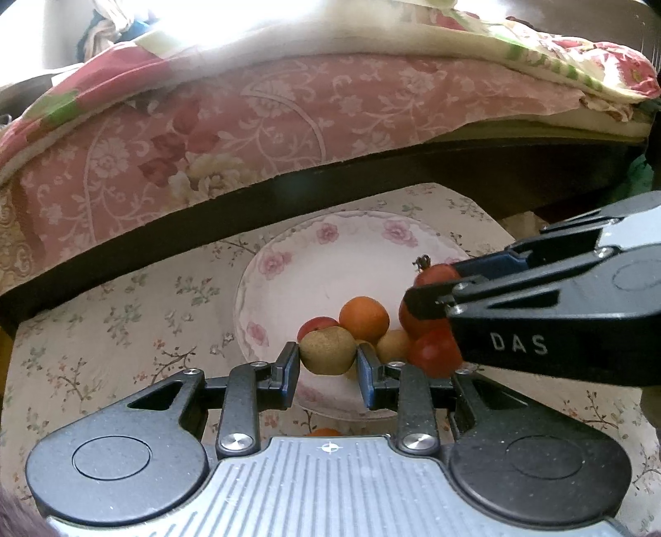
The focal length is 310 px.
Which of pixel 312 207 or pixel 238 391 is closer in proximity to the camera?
pixel 238 391

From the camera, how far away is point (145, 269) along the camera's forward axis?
285mm

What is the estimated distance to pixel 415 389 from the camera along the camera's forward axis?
0.286 feet

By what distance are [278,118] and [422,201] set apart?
0.600 feet

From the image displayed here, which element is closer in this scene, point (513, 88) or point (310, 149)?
point (310, 149)

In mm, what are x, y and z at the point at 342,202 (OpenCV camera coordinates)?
(14, -85, 336)

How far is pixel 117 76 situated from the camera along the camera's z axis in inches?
6.81

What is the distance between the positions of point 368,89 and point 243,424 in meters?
0.315

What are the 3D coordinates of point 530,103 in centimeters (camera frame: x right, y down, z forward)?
(29.7, -26.1, 33.0)

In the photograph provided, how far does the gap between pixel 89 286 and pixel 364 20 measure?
1.363ft

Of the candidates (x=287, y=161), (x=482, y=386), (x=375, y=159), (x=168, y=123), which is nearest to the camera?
(x=482, y=386)

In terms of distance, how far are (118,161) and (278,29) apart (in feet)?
0.634

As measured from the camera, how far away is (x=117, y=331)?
23.7 centimetres

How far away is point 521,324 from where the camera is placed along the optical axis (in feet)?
0.231

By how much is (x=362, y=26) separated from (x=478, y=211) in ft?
0.799

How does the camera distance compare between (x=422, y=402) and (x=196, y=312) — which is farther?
(x=196, y=312)

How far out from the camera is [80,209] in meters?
0.227

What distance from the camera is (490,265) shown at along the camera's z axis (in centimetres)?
15.3

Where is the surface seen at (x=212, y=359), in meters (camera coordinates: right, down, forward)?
(-0.090, 0.062, 0.220)

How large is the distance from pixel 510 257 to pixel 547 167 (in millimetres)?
479

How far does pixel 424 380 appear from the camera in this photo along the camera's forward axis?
0.307 feet

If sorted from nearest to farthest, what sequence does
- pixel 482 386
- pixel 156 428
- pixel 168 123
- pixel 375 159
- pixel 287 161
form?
pixel 156 428
pixel 482 386
pixel 168 123
pixel 287 161
pixel 375 159

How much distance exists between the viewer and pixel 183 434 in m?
0.061
